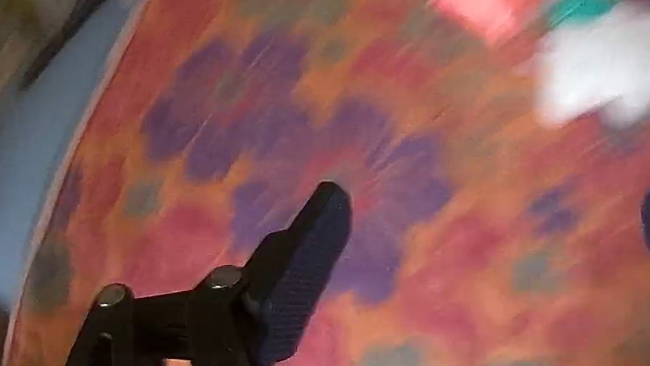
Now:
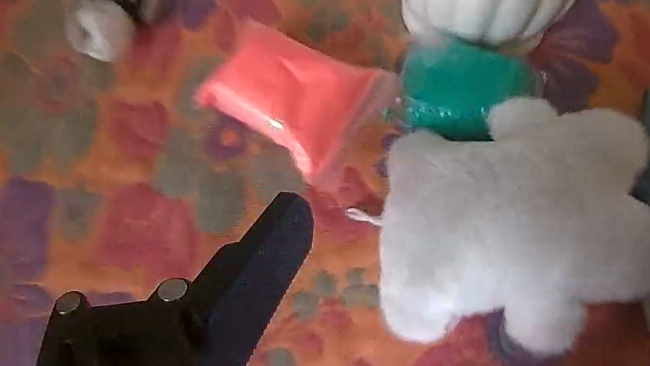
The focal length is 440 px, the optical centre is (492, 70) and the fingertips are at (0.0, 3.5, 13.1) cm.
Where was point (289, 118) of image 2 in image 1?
[481, 18]
